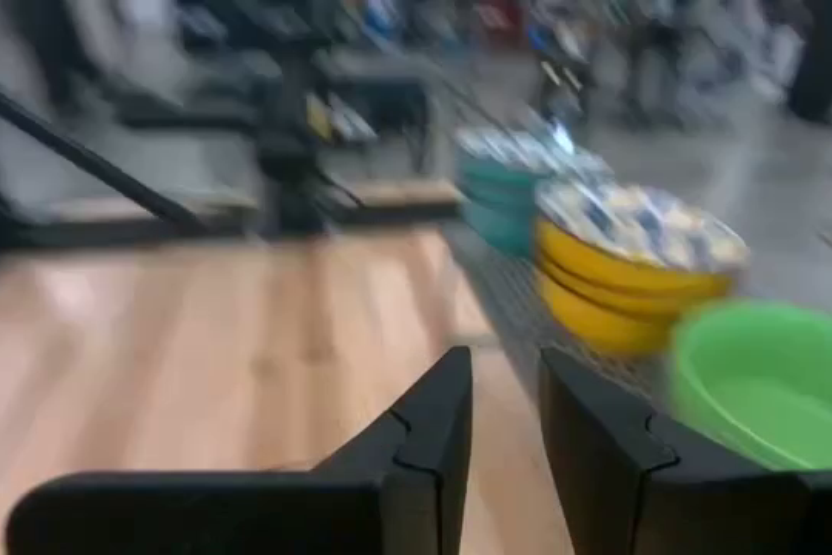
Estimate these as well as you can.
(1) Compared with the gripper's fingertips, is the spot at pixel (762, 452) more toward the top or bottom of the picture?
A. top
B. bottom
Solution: B.
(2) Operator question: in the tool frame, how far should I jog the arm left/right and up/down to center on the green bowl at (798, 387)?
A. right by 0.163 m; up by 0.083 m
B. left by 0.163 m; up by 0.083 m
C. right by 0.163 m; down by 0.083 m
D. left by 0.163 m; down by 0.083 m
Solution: C.
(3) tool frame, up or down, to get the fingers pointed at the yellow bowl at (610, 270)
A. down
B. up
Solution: A.
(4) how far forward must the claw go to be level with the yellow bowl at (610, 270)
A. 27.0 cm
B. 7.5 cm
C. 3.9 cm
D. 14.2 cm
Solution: D.
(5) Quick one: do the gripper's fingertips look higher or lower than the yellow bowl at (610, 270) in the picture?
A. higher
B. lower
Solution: B.
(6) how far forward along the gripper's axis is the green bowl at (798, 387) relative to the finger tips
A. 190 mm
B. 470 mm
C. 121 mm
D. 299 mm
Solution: C.
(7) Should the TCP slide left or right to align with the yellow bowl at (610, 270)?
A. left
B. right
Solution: B.
